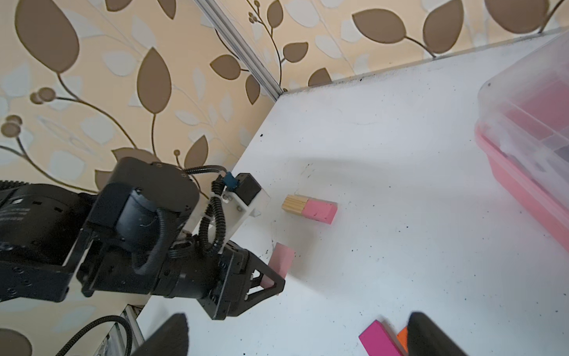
Of the two, pixel (283,180) and pixel (93,199), which one is farther back?
A. pixel (283,180)
B. pixel (93,199)
A
depth of pixel (136,198)
A. 21.7 cm
B. 33.2 cm
A
Which is nearer in depth, pixel (348,29) or pixel (267,41)?
A. pixel (348,29)
B. pixel (267,41)
A
